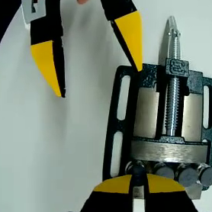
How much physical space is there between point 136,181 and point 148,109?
8.1cm

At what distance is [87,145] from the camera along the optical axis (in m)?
0.199

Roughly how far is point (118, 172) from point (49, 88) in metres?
0.147

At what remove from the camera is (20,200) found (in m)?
0.199

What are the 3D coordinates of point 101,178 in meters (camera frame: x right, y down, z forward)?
(-0.009, 0.090, 0.188)

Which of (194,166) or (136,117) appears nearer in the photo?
(194,166)

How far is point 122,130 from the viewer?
7.55 inches

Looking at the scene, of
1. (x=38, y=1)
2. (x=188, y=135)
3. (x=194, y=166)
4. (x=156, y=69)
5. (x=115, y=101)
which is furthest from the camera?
(x=115, y=101)

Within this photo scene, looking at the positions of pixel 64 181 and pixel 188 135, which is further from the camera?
pixel 64 181

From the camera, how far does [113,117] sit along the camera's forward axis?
0.197 m

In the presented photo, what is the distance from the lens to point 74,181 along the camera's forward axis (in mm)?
193

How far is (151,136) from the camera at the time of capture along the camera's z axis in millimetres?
163

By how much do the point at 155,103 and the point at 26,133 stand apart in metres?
0.183

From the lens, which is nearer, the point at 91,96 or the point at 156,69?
the point at 156,69

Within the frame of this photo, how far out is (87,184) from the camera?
19.0cm

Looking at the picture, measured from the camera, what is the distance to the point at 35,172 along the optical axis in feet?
0.666

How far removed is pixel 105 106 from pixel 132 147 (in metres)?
0.072

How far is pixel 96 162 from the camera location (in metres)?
0.193

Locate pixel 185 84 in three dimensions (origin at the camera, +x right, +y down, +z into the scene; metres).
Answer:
(0.087, -0.024, 0.161)

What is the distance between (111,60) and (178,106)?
0.108m

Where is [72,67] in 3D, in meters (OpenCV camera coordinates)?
(-0.048, -0.053, 0.222)

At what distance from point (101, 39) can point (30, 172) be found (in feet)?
0.721

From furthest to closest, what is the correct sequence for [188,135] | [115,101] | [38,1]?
[115,101]
[188,135]
[38,1]
